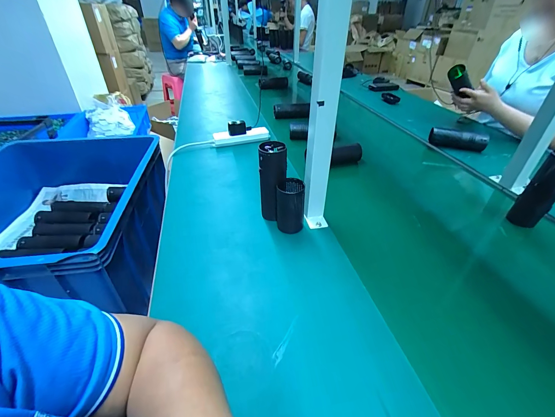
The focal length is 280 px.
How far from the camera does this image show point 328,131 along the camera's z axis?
49.9 cm

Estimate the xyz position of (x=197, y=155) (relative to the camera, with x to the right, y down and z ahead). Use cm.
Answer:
(-24.6, -16.4, 85.3)

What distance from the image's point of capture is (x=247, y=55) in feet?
7.533

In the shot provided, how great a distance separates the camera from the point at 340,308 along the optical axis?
1.408 ft

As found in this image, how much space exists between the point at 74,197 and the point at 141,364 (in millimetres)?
934

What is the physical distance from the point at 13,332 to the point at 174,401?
119mm

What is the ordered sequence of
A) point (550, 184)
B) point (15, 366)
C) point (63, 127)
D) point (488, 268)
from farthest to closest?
point (63, 127), point (488, 268), point (550, 184), point (15, 366)

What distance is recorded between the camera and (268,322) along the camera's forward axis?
413 mm

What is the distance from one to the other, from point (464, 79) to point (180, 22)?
218.0 centimetres

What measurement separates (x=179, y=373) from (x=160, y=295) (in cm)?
24.1

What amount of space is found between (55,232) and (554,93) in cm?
130.2

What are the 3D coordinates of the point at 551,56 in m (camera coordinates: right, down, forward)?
(0.858, -0.475, 0.869)

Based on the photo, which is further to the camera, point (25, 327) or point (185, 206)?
point (185, 206)

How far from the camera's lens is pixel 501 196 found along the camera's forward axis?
729 millimetres

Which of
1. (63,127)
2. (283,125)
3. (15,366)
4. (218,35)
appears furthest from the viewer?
(218,35)

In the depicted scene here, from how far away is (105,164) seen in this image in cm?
95.5

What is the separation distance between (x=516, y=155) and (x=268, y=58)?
2.039 metres

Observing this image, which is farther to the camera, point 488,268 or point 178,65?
point 178,65

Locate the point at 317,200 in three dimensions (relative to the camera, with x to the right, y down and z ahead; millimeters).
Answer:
(84, -17, 586)

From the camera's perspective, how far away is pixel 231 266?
0.498 meters

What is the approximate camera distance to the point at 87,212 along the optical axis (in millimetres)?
880

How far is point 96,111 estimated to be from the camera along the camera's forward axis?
1.661m

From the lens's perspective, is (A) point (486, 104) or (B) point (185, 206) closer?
(B) point (185, 206)
